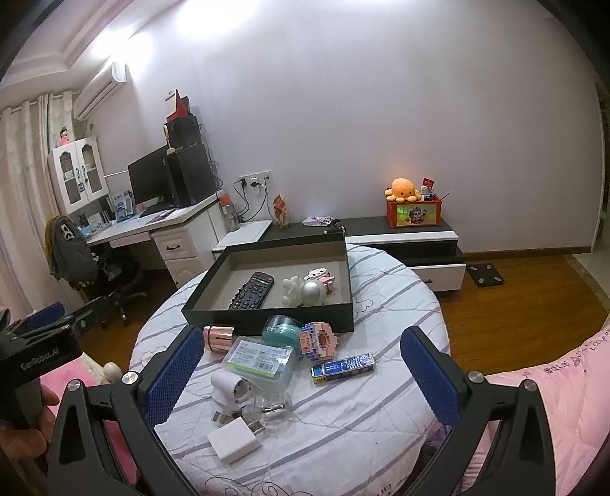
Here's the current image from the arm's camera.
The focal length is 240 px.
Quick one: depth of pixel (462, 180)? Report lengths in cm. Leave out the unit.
125.4
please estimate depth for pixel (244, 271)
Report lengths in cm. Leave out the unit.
54.2
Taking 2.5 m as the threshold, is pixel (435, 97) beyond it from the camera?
no
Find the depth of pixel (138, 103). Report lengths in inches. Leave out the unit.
51.4
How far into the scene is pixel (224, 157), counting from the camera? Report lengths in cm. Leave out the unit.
148.5
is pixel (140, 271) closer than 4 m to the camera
yes
